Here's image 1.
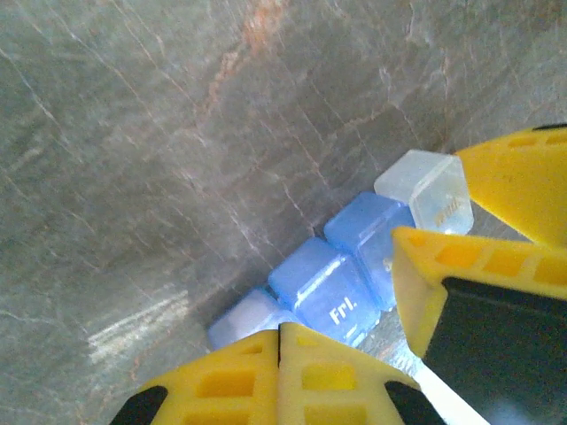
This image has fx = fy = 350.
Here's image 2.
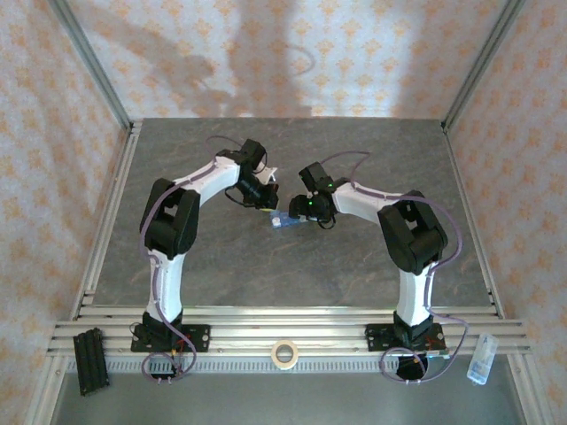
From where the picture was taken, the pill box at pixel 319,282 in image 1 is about 11.5cm away.
